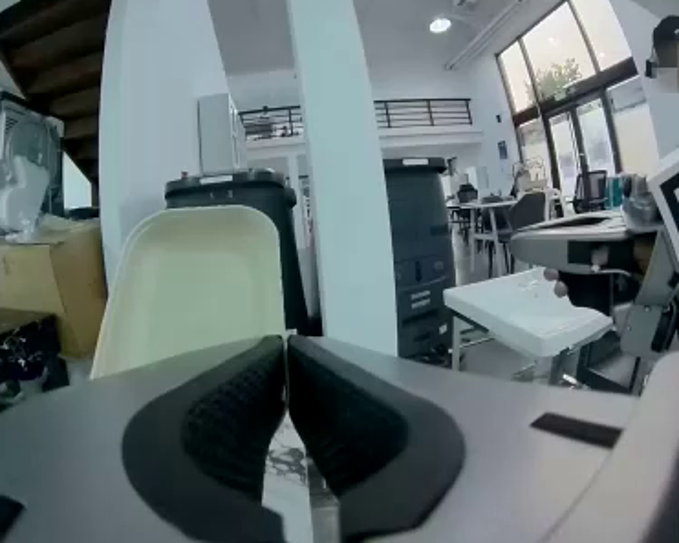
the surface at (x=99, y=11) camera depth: 87.3 cm
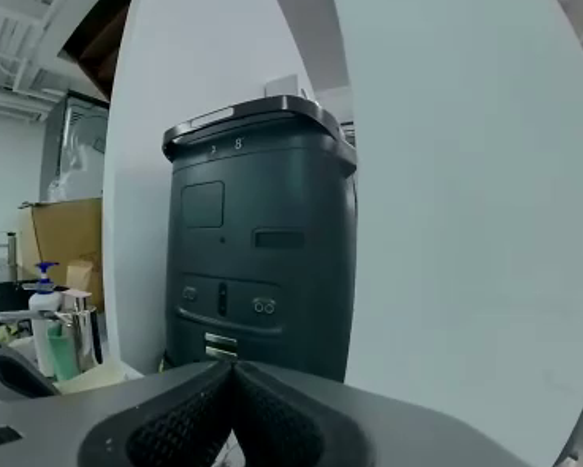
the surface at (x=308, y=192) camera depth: 55.5 cm
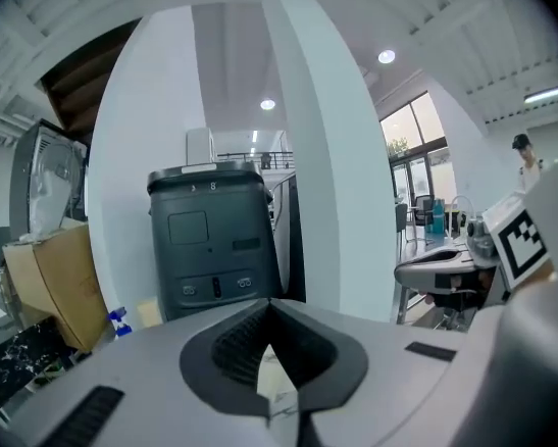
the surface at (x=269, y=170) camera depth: 482.9 cm
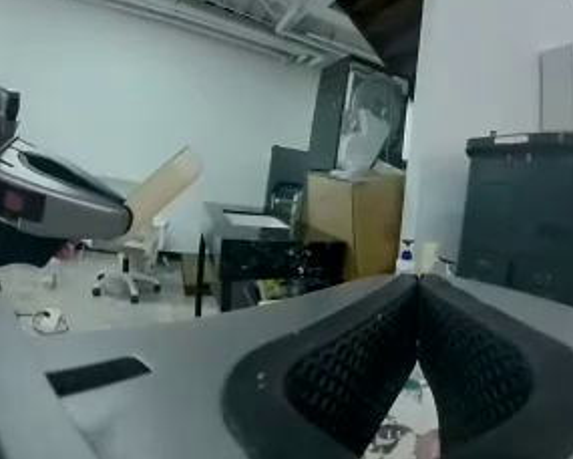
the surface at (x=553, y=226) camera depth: 71.8 cm
